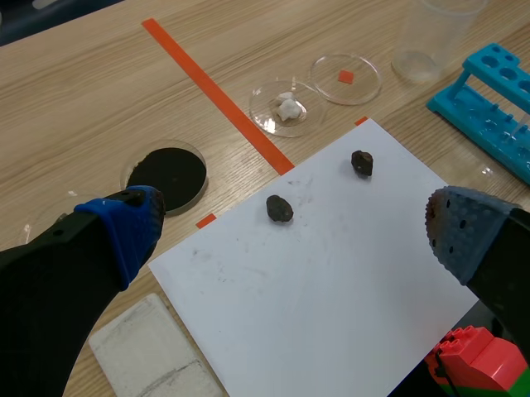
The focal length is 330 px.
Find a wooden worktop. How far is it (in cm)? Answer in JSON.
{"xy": [84, 99], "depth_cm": 39.6}
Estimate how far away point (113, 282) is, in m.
0.091
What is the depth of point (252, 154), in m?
0.362
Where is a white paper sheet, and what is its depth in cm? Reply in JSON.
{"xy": [315, 298], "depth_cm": 29.0}
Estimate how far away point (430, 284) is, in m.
0.298
